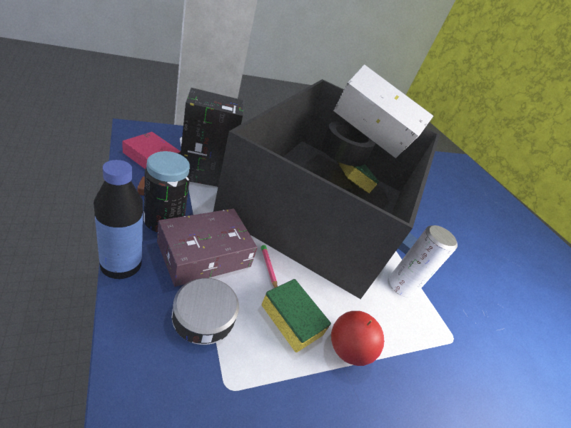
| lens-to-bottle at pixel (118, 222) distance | 40.9 cm |
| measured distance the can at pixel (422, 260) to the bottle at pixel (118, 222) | 44.4 cm |
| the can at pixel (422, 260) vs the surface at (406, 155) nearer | the can at pixel (422, 260) |
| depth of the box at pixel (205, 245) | 50.1 cm |
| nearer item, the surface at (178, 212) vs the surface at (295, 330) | the surface at (295, 330) |
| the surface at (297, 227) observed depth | 55.6 cm |
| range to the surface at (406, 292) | 59.3 cm |
